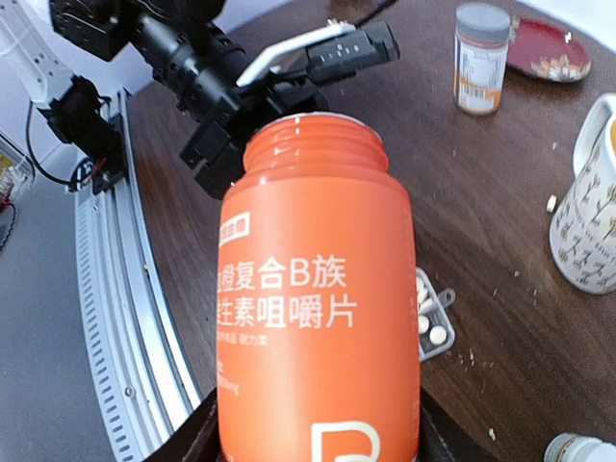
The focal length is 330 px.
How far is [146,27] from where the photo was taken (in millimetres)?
182

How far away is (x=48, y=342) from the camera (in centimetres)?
31.7

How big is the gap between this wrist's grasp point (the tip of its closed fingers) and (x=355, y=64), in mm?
164

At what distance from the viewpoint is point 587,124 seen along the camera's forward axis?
0.195 m

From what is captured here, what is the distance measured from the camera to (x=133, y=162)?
0.436 m

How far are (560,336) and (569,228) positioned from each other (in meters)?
0.083

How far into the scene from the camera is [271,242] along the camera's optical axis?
6.4 cm

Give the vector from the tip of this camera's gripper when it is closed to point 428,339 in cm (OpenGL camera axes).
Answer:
(8.3, -2.6, -12.8)

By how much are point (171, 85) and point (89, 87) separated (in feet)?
0.999

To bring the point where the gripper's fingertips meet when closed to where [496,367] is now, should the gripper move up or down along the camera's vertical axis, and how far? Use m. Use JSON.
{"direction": "down", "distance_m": 0.046}

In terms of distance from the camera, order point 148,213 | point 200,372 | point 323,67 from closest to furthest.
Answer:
point 323,67 → point 200,372 → point 148,213

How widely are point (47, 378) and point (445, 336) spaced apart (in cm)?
45.7

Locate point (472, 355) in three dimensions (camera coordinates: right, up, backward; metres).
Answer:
(0.116, -0.092, -0.207)

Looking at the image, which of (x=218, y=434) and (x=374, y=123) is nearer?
(x=218, y=434)

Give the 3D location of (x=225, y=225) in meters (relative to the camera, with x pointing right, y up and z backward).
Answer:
(-0.020, 0.001, -0.075)

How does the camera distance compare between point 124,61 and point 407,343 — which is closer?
point 407,343

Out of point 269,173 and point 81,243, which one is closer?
point 269,173

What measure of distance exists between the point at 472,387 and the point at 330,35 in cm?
24.6

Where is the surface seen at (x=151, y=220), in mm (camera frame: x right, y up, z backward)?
(-193, 10, -360)

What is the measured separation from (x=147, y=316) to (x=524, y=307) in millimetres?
343

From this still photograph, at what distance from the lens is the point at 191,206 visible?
1.149ft

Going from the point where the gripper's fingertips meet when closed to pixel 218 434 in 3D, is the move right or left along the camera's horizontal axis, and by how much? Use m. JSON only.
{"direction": "left", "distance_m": 0.027}

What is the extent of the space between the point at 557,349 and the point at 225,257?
0.249m

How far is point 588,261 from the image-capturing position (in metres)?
0.171

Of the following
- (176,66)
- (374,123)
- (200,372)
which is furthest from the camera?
(374,123)

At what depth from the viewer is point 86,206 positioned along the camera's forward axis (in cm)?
41.8

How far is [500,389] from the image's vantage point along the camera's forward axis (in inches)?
7.43
